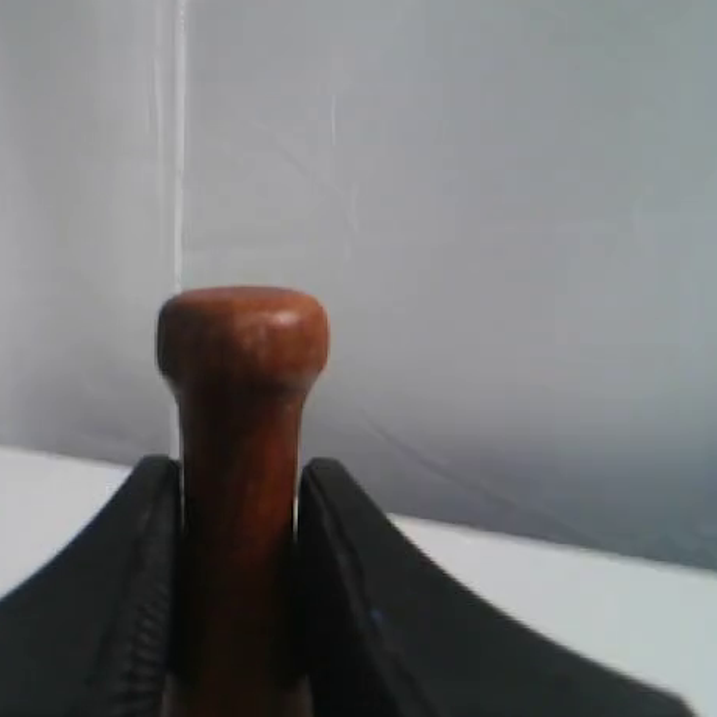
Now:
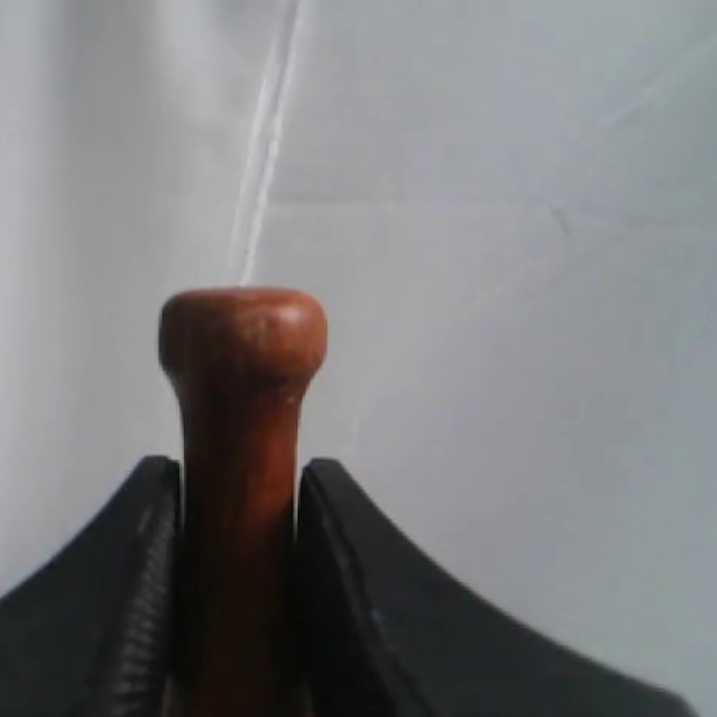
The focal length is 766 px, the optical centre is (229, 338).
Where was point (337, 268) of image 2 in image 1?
out of view
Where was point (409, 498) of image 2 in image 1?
[409, 179]
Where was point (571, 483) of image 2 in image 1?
[586, 119]
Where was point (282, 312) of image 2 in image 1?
moved
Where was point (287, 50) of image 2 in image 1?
out of view
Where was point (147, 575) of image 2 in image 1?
on the gripper
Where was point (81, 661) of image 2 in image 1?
on the gripper
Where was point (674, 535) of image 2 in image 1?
[704, 150]
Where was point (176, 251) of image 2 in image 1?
out of view
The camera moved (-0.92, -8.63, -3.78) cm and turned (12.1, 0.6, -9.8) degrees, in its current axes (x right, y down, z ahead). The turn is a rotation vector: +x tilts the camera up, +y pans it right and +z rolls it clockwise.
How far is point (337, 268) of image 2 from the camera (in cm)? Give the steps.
In image 1: out of view, so can't triangulate
Depth by eye ≈ 53.0 cm
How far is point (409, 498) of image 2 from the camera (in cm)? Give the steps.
In image 1: (409, 179)
Lens distortion: small
Corrected for the turn = (409, 179) rotated by (-12.1, -0.6, 9.8) degrees = (408, 374)
Shift in y = 374 - 498 = -124 px
Pixels from centre = 374 - 338 = 36 px
Depth = (focal length · move down - pixels from centre · move ahead) / shift = (766 · (-8.63) - 36 · (-3.78)) / (-124) = (-6610.58 - (-136.08)) / (-124) = -6474.5 / (-124) = 52.2 cm
